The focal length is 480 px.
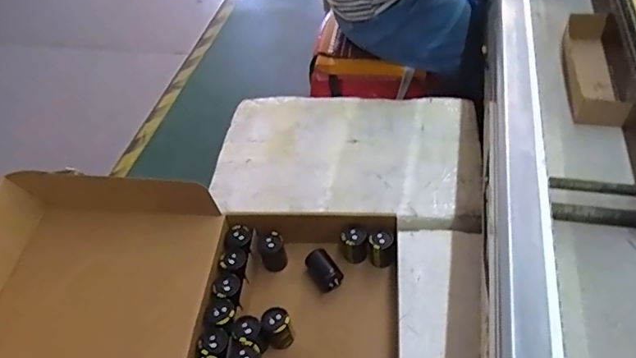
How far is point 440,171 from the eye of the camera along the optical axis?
0.79m

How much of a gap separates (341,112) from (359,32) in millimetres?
244

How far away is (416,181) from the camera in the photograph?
2.571 ft

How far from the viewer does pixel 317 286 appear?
691 millimetres

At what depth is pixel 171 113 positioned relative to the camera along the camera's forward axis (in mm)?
1925

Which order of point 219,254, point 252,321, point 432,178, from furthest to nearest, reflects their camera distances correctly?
point 432,178, point 219,254, point 252,321

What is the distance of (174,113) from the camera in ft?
6.32

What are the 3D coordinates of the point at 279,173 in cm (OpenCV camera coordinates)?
(-6.1, -0.7, 84.4)

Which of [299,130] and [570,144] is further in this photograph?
[299,130]

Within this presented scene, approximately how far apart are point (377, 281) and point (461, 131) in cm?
33.0

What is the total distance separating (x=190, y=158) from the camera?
1.89 m

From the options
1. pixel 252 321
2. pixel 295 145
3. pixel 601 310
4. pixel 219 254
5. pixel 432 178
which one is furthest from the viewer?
pixel 295 145

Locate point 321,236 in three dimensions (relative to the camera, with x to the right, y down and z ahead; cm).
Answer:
(0.8, 8.5, 70.6)

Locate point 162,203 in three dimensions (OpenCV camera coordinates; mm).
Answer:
(-204, 34, 683)

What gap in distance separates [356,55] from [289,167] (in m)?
0.42

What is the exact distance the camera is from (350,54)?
114.8cm

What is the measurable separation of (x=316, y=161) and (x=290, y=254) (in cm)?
19.5

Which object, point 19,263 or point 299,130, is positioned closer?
point 19,263

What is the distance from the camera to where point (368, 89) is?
1148mm

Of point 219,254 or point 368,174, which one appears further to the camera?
point 368,174

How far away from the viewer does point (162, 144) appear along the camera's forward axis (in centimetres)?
187.9

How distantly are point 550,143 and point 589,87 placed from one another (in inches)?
5.64

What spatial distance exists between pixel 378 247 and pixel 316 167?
231 mm
